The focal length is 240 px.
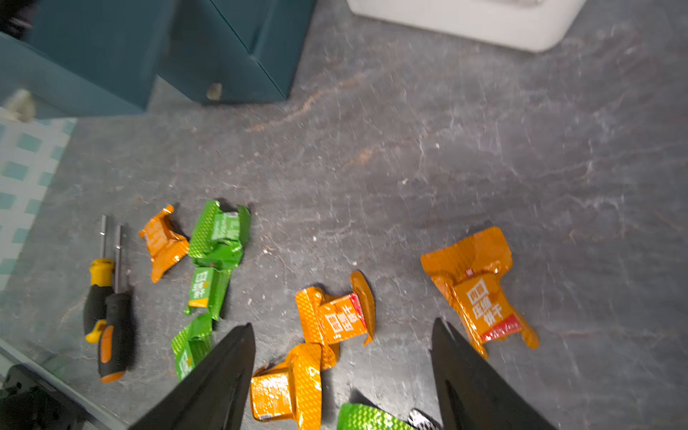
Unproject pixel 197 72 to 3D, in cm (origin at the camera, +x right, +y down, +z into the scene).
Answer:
(-18.6, -16.6, 31.7)

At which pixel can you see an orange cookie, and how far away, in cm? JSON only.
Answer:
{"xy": [334, 314], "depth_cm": 22.2}

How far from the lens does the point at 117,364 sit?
0.29 metres

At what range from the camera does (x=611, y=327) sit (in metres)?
0.17

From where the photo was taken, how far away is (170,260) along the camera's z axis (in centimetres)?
31.8

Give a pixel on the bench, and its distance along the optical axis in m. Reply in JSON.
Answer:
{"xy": [447, 149], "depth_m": 0.246}

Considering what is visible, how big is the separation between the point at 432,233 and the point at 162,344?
34.7 centimetres

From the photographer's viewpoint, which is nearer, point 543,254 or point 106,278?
point 543,254

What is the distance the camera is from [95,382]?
0.32 meters

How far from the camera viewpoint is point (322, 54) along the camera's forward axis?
0.34 metres

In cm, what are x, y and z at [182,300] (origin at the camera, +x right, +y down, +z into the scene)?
(-20.0, 11.1, 31.0)

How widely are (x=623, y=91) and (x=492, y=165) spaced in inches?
4.64

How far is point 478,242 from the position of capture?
205 mm

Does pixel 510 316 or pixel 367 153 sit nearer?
pixel 510 316

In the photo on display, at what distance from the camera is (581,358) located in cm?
17.5

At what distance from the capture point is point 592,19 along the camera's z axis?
23.1cm

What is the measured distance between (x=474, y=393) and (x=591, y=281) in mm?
189

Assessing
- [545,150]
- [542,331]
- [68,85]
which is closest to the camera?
[68,85]

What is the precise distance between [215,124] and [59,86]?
0.22 m
